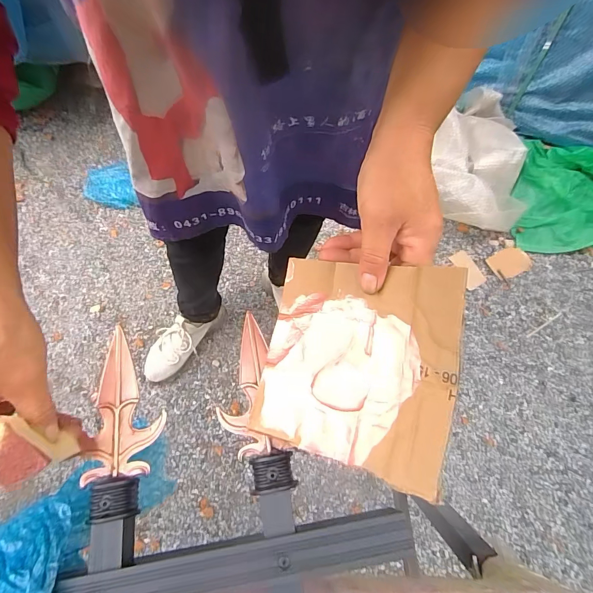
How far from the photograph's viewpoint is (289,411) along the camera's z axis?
0.978 ft

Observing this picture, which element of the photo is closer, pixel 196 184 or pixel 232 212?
pixel 196 184

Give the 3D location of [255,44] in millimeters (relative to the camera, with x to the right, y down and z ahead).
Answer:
(-34, -207, 293)

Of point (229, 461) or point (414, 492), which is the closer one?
point (414, 492)

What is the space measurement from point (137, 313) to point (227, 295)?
259 mm

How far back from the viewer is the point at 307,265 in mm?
310

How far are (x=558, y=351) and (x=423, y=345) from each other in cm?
104.0

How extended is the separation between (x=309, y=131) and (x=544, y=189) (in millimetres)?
1112

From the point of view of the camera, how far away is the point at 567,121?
3.825ft

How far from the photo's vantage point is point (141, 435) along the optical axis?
1.079ft

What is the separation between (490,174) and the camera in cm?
114.0

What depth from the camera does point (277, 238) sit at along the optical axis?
1.795ft

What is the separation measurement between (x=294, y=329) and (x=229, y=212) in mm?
316

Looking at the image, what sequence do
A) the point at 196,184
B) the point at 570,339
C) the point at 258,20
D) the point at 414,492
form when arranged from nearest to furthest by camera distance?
1. the point at 414,492
2. the point at 258,20
3. the point at 196,184
4. the point at 570,339

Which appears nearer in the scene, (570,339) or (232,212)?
(232,212)

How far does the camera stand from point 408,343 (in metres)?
0.269

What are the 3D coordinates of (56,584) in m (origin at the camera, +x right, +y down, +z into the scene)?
(-0.178, 0.214, 0.264)

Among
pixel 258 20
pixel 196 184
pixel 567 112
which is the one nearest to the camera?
pixel 258 20

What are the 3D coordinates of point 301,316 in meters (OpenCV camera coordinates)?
(0.005, 0.017, 0.312)

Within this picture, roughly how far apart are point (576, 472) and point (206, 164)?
116.0cm

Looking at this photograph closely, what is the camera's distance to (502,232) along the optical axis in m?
1.158

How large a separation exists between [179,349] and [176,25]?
73.6cm

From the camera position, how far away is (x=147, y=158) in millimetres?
446
